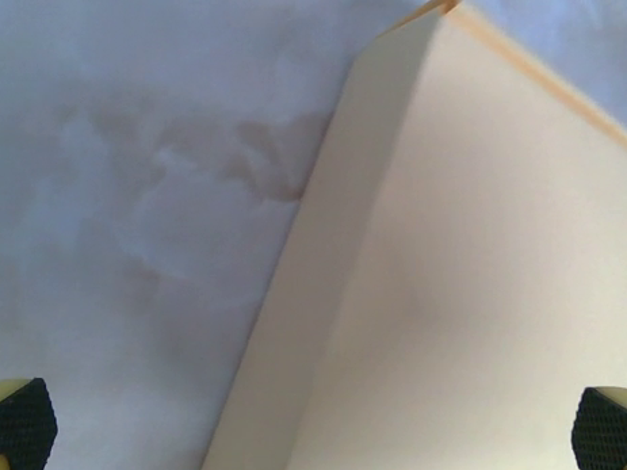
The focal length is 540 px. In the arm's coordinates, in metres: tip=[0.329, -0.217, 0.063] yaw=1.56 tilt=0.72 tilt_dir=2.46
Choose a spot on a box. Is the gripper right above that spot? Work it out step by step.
Box: at (480, 320)
Spot straight below the gripper: (277, 391)
Gap right in the picture ≈ 0.048 m
Gap up in the picture ≈ 0.013 m
Picture right, in the arm's axes = (cos(yaw), sin(yaw)) = (cos(1.56), sin(1.56)) = (0.011, 1.000)
Picture up, in the arm's axes = (-sin(yaw), cos(yaw)) = (-1.000, 0.011)
Move = gap right * picture right + gap up * picture up = 0.048 * (0.011, 1.000) + 0.013 * (-1.000, 0.011) = (-0.012, 0.048) m
New position = tip + move = (0.329, -0.217) + (-0.012, 0.048) = (0.317, -0.169) m
Length of the move = sqrt((-0.012)^2 + 0.048^2) = 0.049 m
Lined up (within 0.02 m)? 0.049 >= 0.02, so no
